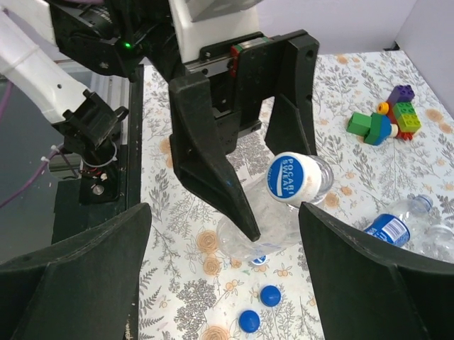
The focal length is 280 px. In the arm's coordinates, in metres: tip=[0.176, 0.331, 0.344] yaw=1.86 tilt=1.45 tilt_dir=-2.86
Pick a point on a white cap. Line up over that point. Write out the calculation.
White cap: pixel (294, 173)
Spot straight below the gripper: (218, 302)
Error right in the image ≈ 0.040 m
Error up in the image ≈ 0.021 m
Image right, in the arm's axes = (cos(yaw), sin(yaw)) = (cos(1.86), sin(1.86)) = (-0.285, 0.958)
Image up, in the arm's axes = (-sin(yaw), cos(yaw)) = (-0.958, -0.285)
Move = error right × image right + error up × image up = 0.040 × (-0.285, 0.958) + 0.021 × (-0.958, -0.285) = (-0.032, 0.032) m
New position = tip + move = (0.176, 0.331) + (-0.032, 0.032) = (0.144, 0.363) m
Distance to move = √((-0.032)² + 0.032²) = 0.045 m
Lined up already (within 0.02 m)? 0.045 ≥ 0.02, so no
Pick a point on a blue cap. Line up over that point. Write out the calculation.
Blue cap: pixel (270, 294)
Spot straight below the gripper: (218, 302)
Error right in the image ≈ 0.079 m
Error up in the image ≈ 0.011 m
Image right, in the arm's axes = (cos(yaw), sin(yaw)) = (cos(1.86), sin(1.86)) = (-0.285, 0.958)
Image up, in the arm's axes = (-sin(yaw), cos(yaw)) = (-0.958, -0.285)
Move = error right × image right + error up × image up = 0.079 × (-0.285, 0.958) + 0.011 × (-0.958, -0.285) = (-0.033, 0.073) m
New position = tip + move = (0.176, 0.331) + (-0.033, 0.073) = (0.143, 0.404) m
Distance to move = √((-0.033)² + 0.073²) = 0.080 m
Lined up already (within 0.02 m)? 0.080 ≥ 0.02, so no
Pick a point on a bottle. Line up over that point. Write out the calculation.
Bottle: pixel (399, 221)
Spot straight below the gripper: (218, 302)
Error right in the image ≈ 0.285 m
Error up in the image ≈ 0.109 m
Image right, in the arm's axes = (cos(yaw), sin(yaw)) = (cos(1.86), sin(1.86)) = (-0.285, 0.958)
Image up, in the arm's axes = (-sin(yaw), cos(yaw)) = (-0.958, -0.285)
Move = error right × image right + error up × image up = 0.285 × (-0.285, 0.958) + 0.109 × (-0.958, -0.285) = (-0.186, 0.242) m
New position = tip + move = (0.176, 0.331) + (-0.186, 0.242) = (-0.010, 0.573) m
Distance to move = √((-0.186)² + 0.242²) = 0.305 m
Lined up already (within 0.02 m)? 0.305 ≥ 0.02, so no
